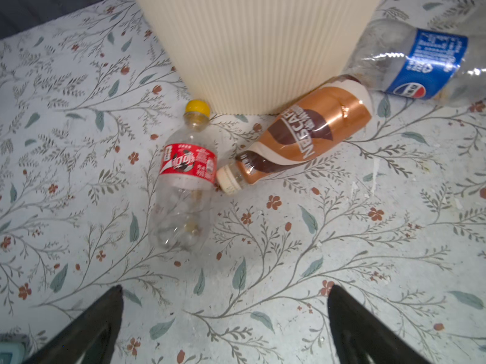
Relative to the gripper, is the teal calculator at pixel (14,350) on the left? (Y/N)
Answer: Y
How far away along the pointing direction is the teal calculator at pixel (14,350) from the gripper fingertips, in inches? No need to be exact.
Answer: 3
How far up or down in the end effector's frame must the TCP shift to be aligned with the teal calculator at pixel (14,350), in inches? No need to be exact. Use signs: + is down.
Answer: 7
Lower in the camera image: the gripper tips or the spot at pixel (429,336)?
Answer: the spot at pixel (429,336)
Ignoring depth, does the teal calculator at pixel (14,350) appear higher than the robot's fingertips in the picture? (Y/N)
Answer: N
